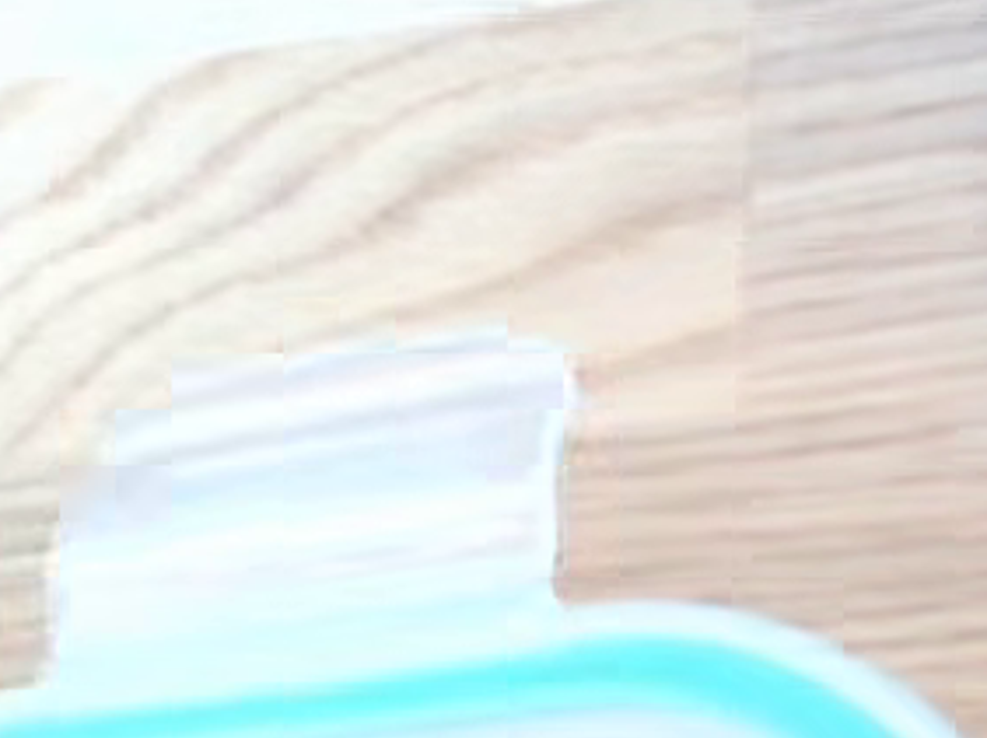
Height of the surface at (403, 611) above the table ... 0 cm.
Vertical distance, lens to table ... 22 cm.
